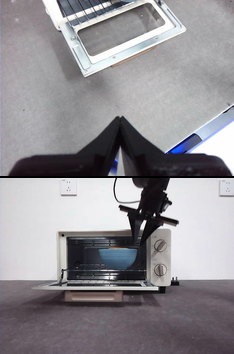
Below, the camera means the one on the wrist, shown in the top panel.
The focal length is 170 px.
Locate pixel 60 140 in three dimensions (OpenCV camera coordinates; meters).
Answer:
(-0.133, 0.117, 0.375)

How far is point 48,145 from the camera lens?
371 mm

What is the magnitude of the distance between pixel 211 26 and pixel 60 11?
0.426 m

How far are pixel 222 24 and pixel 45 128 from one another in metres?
0.569

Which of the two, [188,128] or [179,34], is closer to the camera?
[188,128]

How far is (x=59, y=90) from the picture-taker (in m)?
0.415

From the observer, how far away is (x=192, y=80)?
0.436 m

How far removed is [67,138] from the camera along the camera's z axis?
1.238 feet

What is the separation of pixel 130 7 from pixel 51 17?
0.693ft

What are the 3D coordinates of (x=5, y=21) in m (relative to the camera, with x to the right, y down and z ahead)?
(-0.329, -0.193, 0.479)

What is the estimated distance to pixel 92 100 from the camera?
41.0cm

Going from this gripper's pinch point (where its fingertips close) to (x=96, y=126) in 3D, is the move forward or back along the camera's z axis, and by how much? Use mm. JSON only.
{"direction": "forward", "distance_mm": 266}

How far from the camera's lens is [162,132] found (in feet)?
1.276

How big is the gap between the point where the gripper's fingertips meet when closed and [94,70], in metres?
0.277

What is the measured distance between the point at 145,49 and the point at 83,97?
0.195 meters

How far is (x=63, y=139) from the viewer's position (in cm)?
37.6

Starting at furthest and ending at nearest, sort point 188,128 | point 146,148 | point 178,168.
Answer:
point 188,128, point 146,148, point 178,168

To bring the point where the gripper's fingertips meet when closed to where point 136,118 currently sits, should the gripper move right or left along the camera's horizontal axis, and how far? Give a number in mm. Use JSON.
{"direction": "right", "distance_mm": 38}

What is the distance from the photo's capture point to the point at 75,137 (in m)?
0.379

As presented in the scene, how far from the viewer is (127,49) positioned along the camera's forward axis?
0.407m

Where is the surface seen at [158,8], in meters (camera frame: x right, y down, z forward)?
(0.108, -0.218, 0.460)

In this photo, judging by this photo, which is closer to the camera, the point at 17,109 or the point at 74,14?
the point at 17,109

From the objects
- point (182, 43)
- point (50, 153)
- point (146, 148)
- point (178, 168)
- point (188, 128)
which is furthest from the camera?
point (182, 43)

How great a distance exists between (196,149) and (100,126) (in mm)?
233

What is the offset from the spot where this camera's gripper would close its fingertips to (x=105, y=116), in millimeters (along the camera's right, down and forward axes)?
(-35, 38, 274)

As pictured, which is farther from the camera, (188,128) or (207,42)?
(207,42)

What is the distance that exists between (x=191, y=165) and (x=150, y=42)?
0.392 metres
